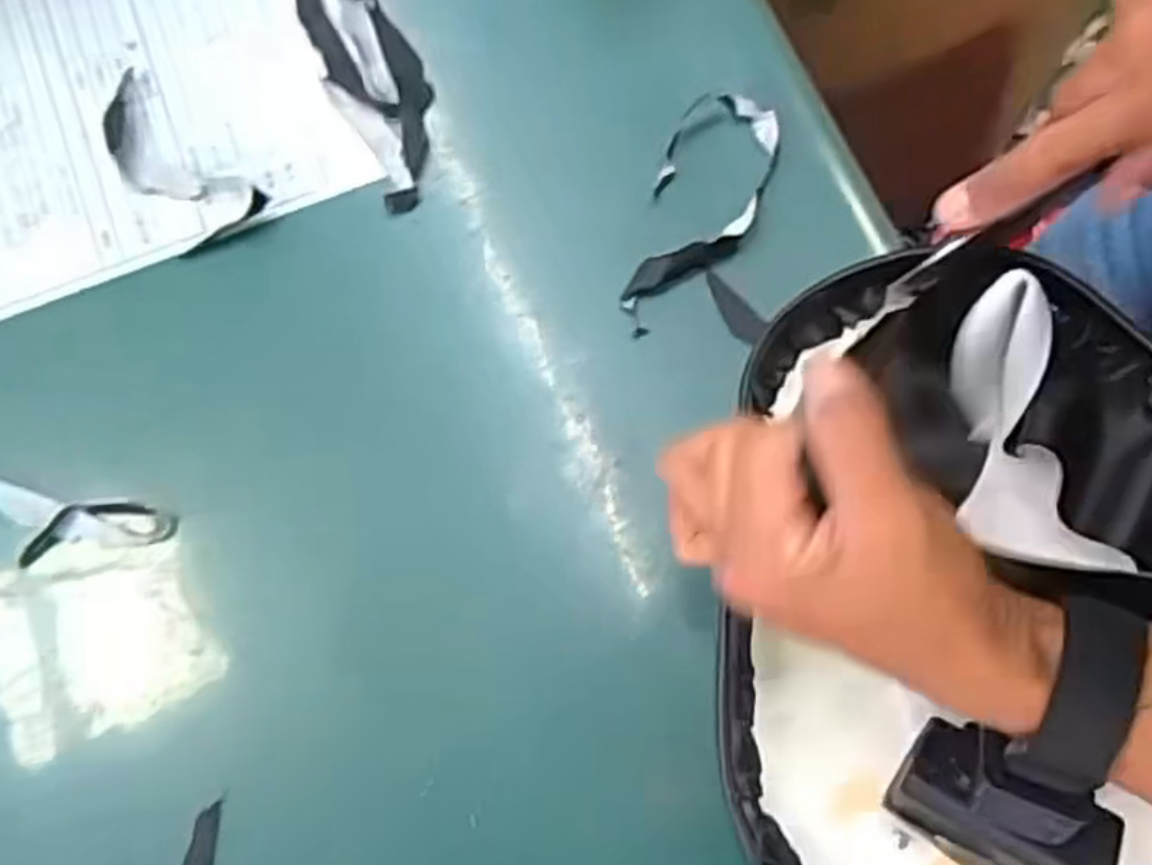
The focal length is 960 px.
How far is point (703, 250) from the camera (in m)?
0.428
